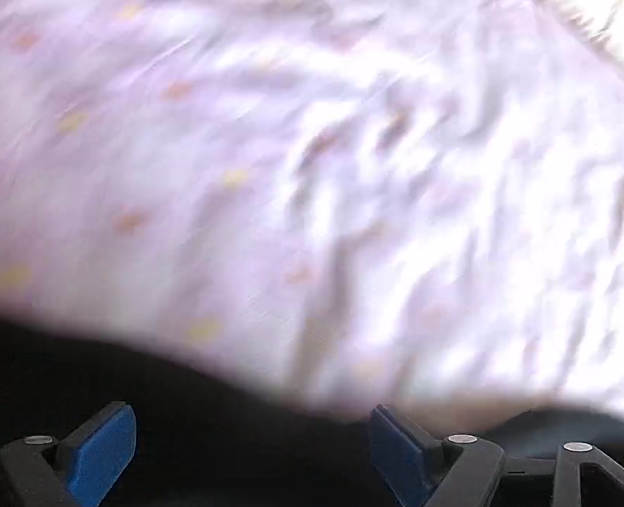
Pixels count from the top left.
[request] What's the range from the camera to the bed sheet seen at (188, 67)?
[reply] 0.281 m
[request] i need the depth for the surface at (389, 140)
[reply] 0.335 m
[request] I want to know how far the surface at (436, 32) is from the camera.
[reply] 0.417 m
[request] How far is the surface at (28, 11) from me, looking through this camera?
[reply] 0.245 m
[request] Is the surface at (266, 337) in front of the surface at (427, 72), as seen from the camera? True or false?
[reply] true
[request] Checking: how far is the surface at (436, 32) from the surface at (526, 239)?
[reply] 0.189 m
[request] Give me the depth of the surface at (586, 361).
[reply] 0.373 m
[request] Find out if the surface at (526, 239) is farther than 0.8 m from the camera
True or false?
[reply] false
